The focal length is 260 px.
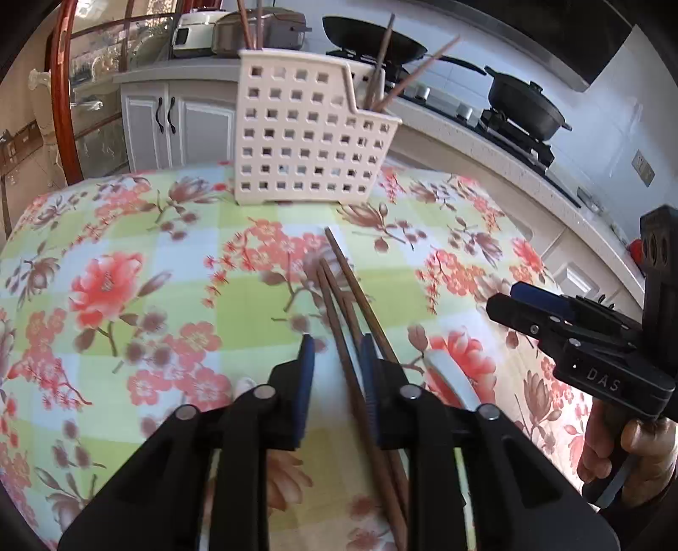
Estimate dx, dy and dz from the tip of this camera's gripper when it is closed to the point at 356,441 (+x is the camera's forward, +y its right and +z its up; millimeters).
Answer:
(1, 11, -60)

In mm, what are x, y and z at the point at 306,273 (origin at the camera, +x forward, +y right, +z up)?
(202, -25, 5)

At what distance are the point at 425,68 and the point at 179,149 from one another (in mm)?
796

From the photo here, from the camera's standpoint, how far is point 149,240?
7.16 inches

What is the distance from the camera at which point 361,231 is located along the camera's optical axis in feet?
0.826

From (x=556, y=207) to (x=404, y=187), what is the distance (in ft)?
1.098

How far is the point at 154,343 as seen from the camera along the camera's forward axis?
134 mm

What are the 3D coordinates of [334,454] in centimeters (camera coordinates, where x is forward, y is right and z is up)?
(12.3, -0.2, -9.9)

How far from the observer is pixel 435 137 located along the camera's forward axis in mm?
393

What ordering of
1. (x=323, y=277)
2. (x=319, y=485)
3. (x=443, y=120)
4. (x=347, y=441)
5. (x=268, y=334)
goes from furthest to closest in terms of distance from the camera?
1. (x=443, y=120)
2. (x=323, y=277)
3. (x=268, y=334)
4. (x=347, y=441)
5. (x=319, y=485)

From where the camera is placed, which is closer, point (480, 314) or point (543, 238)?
point (480, 314)

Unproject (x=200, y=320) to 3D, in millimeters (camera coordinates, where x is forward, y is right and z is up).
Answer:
(155, -91, -28)

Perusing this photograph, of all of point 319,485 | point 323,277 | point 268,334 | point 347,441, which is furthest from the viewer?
point 323,277

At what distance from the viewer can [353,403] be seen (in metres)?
0.146

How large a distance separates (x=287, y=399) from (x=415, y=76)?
0.287 m

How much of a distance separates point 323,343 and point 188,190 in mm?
213

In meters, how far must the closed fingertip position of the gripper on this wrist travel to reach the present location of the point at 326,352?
0.037

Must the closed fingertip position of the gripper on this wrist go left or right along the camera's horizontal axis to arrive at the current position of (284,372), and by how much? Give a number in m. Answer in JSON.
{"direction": "left", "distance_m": 0.020}

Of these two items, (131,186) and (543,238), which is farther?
(543,238)

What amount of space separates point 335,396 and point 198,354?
8.9cm

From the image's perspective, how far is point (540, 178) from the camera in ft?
1.217

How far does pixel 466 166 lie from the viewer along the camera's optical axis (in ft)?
1.351

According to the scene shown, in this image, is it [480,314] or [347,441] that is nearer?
[347,441]

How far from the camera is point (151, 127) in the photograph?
24.45 inches

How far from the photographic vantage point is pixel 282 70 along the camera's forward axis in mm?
141

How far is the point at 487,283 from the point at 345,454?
0.228m

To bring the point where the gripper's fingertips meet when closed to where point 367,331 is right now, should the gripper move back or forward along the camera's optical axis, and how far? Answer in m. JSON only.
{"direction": "forward", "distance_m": 0.051}
